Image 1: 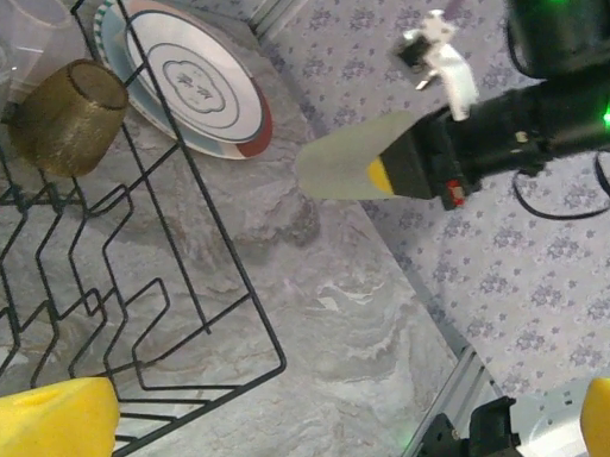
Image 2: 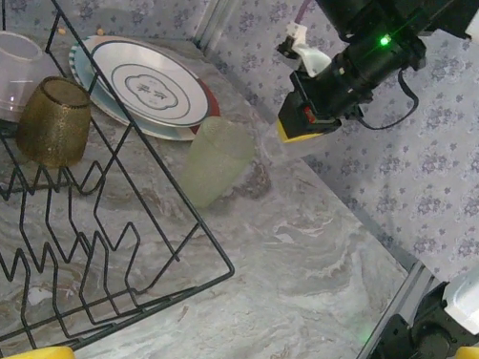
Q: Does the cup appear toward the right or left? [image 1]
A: Left
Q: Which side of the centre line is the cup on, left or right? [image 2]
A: Left
